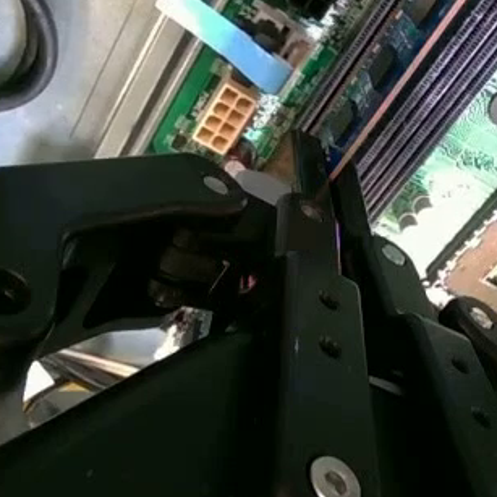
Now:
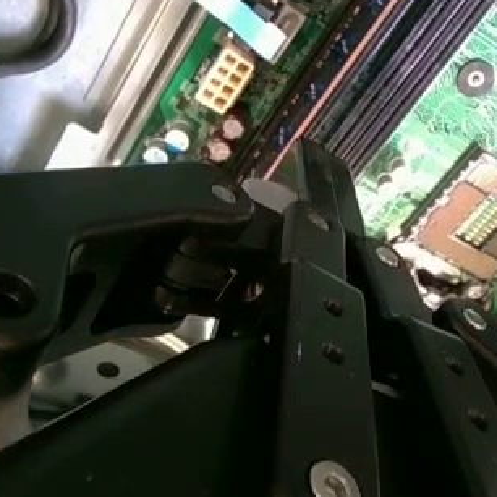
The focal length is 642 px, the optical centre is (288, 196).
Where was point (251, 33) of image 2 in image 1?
[252, 65]
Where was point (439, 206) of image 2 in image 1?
[469, 248]
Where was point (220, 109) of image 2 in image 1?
[221, 149]
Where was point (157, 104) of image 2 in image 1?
[151, 141]
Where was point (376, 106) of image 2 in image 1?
[398, 141]
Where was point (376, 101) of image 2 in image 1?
[398, 136]
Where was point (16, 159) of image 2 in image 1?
out of view
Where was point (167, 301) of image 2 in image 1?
on the gripper
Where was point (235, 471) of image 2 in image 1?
on the gripper
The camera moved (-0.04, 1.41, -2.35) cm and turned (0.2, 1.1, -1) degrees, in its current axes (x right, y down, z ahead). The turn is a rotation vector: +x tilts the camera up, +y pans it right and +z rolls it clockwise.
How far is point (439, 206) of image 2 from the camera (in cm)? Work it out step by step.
Match in image 1: (469, 248)
Lens distortion: small
Without the rotation = (469, 248) rotated by (-0.2, -1.1, 1) degrees = (455, 253)
Shift in y = 253 - 206 = 47 px
Pixels from centre = 253 - 196 = 57 px
Depth = (focal length · move down - pixels from centre · move ahead) / shift = (642 · 1.41 - 57 · (-2.35)) / 47 = (905.22 - (-133.95)) / 47 = 1039.17 / 47 = 22.1 cm
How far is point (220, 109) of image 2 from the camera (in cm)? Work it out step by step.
Match in image 1: (221, 149)
Lens distortion: small
Without the rotation = (221, 149) rotated by (-0.2, -1.1, 1) degrees = (209, 150)
Shift in y = 150 - 109 = 41 px
Pixels from centre = 150 - 196 = -46 px
Depth = (focal length · move down - pixels from centre · move ahead) / shift = (642 · 1.41 - (-46) · (-2.35)) / 41 = (905.22 - 108.1) / 41 = 797.12 / 41 = 19.4 cm
